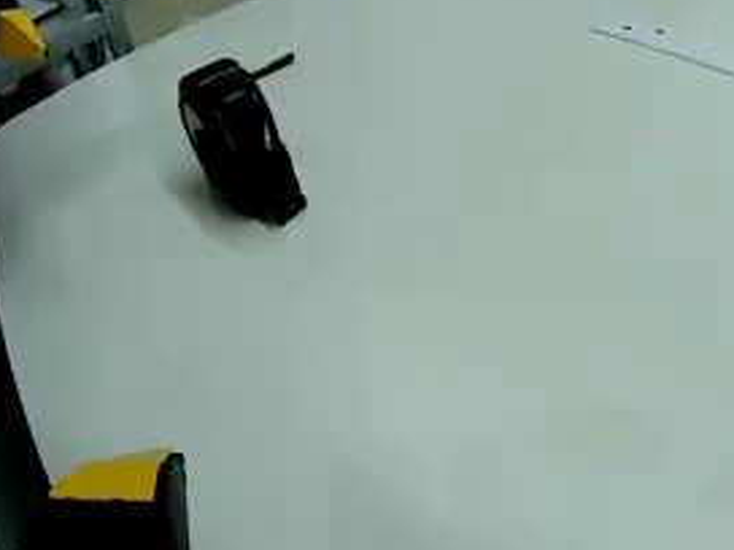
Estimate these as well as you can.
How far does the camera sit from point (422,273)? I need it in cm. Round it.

31

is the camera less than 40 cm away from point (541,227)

yes

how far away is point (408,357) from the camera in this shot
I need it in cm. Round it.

27

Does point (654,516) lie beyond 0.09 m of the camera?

yes

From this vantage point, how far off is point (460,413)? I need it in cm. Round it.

24

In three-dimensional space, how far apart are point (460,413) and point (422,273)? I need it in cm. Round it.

9

